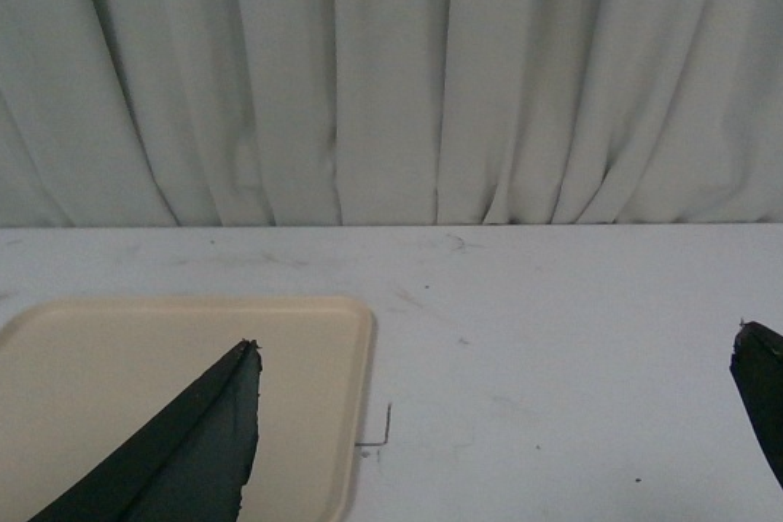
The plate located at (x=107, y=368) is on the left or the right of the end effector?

Left.

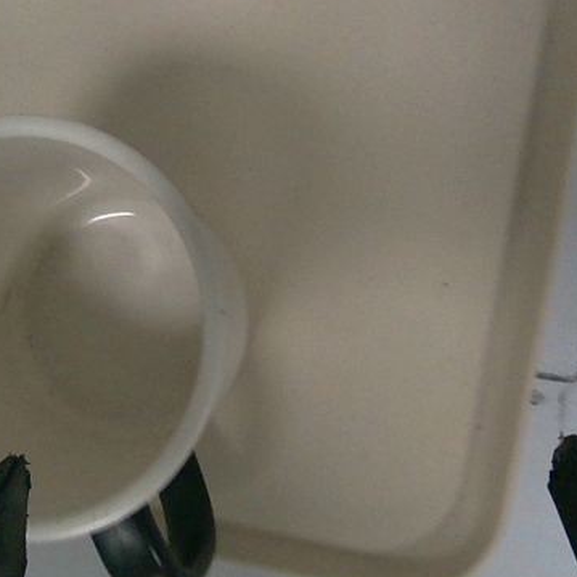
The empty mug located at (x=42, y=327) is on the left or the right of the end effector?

Left.

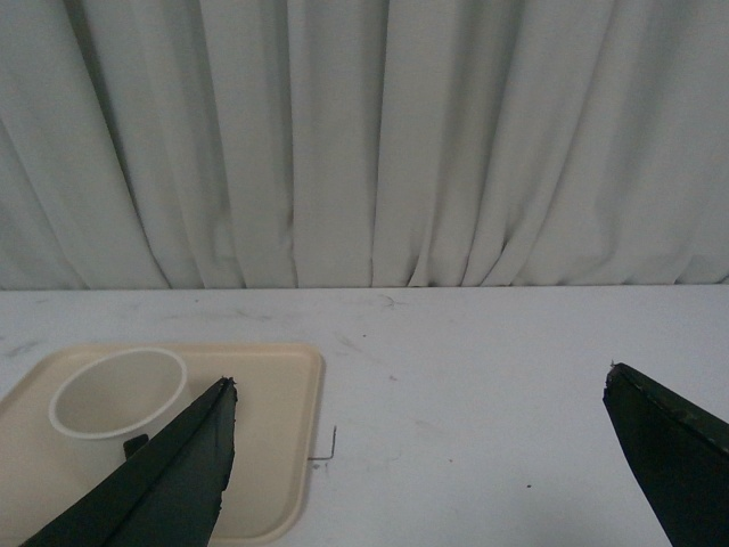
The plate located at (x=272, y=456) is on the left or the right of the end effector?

Left.

